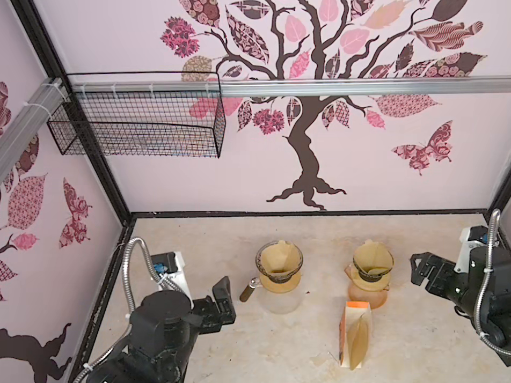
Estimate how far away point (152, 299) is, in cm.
49.2
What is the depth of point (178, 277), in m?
0.583
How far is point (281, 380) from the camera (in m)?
0.902
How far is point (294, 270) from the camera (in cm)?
88.5
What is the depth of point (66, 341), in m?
0.948
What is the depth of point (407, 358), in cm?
93.4
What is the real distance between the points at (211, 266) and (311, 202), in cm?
38.3
